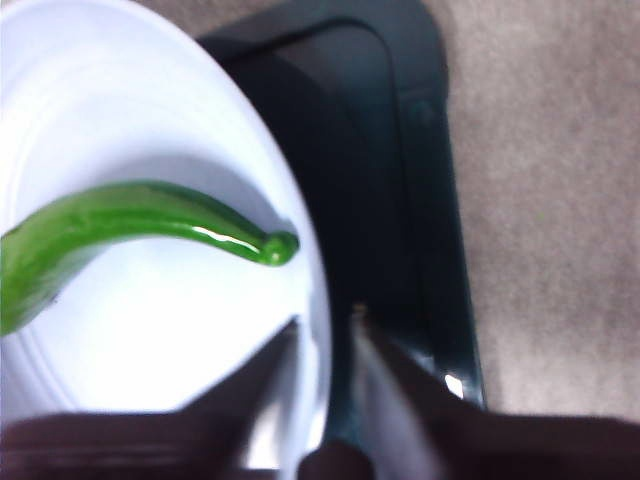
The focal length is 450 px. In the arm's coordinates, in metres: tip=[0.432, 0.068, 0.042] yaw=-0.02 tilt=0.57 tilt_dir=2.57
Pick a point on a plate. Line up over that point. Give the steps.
Plate: at (114, 97)
Spot straight below the gripper: (334, 344)
Gap right in the image ~ -0.090 m
Gap up in the image ~ 0.075 m
Image right, in the arm's axes = (cos(yaw), sin(yaw)) = (cos(-0.02), sin(-0.02)) = (1.000, -0.020)
Image up, in the arm's axes = (-sin(yaw), cos(yaw)) = (0.020, 1.000)
Move = gap right * image right + gap up * image up = -0.090 * (1.000, -0.020) + 0.075 * (0.020, 1.000) = (-0.088, 0.077) m
Target = tip + move = (0.432, 0.068) + (-0.088, 0.077) = (0.344, 0.145) m
Length of the move = sqrt((-0.088)**2 + 0.077**2) = 0.117 m
Lined up to begin with (within 0.02 m)? 0.117 >= 0.02, so no
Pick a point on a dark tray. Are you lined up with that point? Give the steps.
Dark tray: at (343, 77)
Spot straight below the gripper: (334, 344)
Gap right in the image ~ -0.006 m (as if seen from straight overhead; perspective puts the point's pixel right of the landing spot)
Gap up in the image ~ 0.076 m
Image right, in the arm's axes = (cos(yaw), sin(yaw)) = (cos(-0.02), sin(-0.02)) = (1.000, -0.020)
Image up, in the arm's axes = (-sin(yaw), cos(yaw)) = (0.020, 1.000)
Move = gap right * image right + gap up * image up = -0.006 * (1.000, -0.020) + 0.076 * (0.020, 1.000) = (-0.004, 0.076) m
Target = tip + move = (0.432, 0.068) + (-0.004, 0.076) = (0.428, 0.144) m
Length of the move = sqrt((-0.004)**2 + 0.076**2) = 0.076 m
Lined up (within 0.02 m)? 0.076 >= 0.02, so no
